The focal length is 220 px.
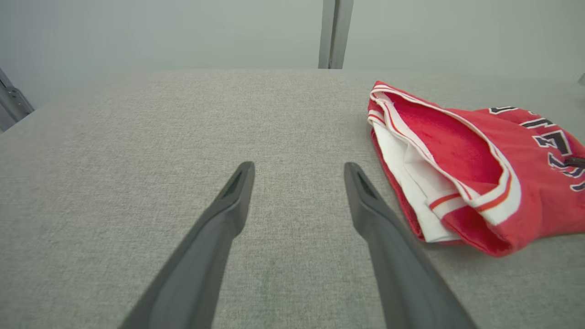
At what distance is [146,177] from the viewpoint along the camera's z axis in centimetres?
19.6

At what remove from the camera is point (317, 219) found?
171 mm

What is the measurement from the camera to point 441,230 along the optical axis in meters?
0.15

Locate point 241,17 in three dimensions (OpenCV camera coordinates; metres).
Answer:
(-0.137, -0.376, 0.592)

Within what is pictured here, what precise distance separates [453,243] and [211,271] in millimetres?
170

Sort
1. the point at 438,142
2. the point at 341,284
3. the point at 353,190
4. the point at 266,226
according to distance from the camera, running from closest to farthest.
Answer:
1. the point at 353,190
2. the point at 341,284
3. the point at 266,226
4. the point at 438,142

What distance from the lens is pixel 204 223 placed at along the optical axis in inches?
2.75

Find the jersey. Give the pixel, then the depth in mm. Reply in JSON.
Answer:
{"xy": [480, 182], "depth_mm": 161}

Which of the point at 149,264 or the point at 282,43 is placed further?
the point at 282,43

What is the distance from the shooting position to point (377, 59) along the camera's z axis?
69.4cm

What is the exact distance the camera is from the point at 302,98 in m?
0.30

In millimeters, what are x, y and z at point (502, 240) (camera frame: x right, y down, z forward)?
(129, 52, 131)

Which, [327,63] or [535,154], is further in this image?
[327,63]

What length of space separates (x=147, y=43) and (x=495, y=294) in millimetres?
833

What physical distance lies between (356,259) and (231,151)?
0.481ft

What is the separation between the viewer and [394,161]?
0.20m

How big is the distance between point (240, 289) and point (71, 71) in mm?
891

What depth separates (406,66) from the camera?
701 mm
